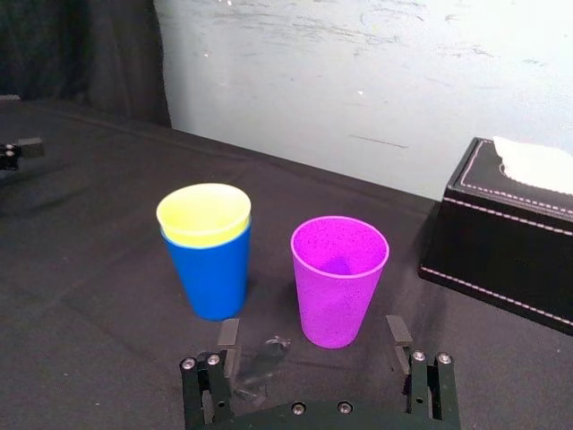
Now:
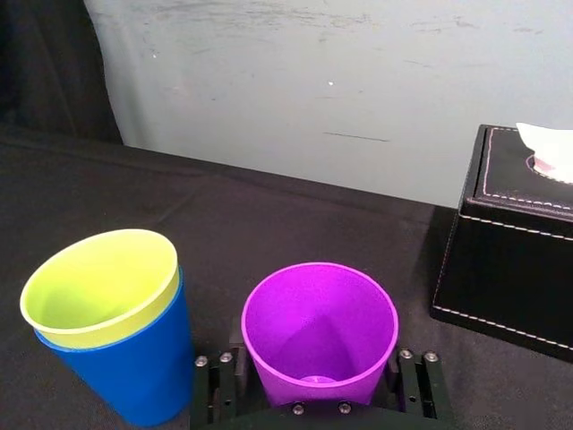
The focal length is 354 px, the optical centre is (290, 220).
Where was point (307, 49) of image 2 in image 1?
[342, 61]
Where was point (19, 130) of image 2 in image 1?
[91, 110]
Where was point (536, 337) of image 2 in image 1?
[493, 293]
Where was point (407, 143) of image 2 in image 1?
[423, 151]
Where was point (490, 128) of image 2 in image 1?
[480, 140]
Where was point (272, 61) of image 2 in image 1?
[311, 68]
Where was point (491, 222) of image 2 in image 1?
[463, 204]
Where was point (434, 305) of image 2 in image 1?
[422, 266]
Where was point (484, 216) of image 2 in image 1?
[459, 199]
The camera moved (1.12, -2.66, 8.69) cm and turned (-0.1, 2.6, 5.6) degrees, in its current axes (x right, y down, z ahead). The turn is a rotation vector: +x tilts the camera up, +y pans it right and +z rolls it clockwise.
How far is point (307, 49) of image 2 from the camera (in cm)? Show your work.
Same point in image 1: (342, 61)
Lens distortion: small
Corrected for the turn = (342, 61) rotated by (0.1, -2.6, -5.6) degrees = (310, 57)
Disparity in y = 57 - 49 = 8 px, too small to triangulate
Depth by eye ≈ 58.9 cm
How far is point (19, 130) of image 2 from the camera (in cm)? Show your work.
Same point in image 1: (91, 110)
Lens distortion: small
Corrected for the turn = (91, 110) rotated by (0.1, -2.6, -5.6) degrees = (59, 128)
Disparity in x = 59 - 19 = 40 px
Pixels from centre = 59 - 290 = -231 px
Depth = (focal length * move right - pixels from centre * move ahead) / disparity = (354 * 1.12 - (-231) * 8.69) / 40 = (396.48 - (-2007.39)) / 40 = 2403.87 / 40 = 60.1 cm
